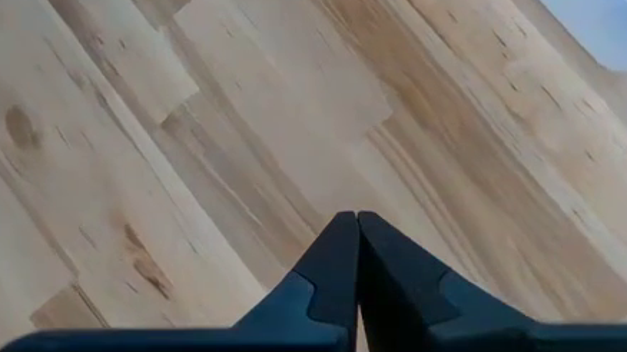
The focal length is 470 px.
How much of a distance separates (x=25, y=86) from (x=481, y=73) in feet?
0.95

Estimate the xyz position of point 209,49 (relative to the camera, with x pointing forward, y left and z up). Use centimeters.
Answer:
(28.7, 6.5, 7.9)

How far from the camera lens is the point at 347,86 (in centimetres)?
27.6

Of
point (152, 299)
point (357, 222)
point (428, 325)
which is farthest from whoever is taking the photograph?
point (152, 299)

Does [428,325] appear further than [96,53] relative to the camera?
No

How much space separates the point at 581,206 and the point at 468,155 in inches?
2.65

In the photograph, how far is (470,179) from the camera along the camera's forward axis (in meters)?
0.27

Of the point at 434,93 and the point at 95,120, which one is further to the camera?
the point at 95,120

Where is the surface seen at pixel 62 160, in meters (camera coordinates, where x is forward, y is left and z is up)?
(0.297, 0.160, 0.010)

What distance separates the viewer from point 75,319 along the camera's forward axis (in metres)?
0.29

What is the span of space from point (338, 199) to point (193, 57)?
0.414ft

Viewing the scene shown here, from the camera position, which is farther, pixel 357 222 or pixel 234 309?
pixel 234 309

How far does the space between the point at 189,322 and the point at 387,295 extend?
23.4 centimetres

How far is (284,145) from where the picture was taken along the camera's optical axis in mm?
280

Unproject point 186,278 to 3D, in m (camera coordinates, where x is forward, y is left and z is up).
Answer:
(0.285, 0.076, -0.062)

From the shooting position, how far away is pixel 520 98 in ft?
0.86

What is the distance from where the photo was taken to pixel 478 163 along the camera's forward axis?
26.5 centimetres

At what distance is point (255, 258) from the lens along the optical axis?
28.0cm

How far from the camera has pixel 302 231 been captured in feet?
0.91

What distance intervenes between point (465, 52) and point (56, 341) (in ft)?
0.89

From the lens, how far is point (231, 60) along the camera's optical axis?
0.936 ft

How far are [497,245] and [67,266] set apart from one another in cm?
26.0

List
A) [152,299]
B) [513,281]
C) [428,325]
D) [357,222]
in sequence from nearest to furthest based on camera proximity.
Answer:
[428,325], [357,222], [513,281], [152,299]
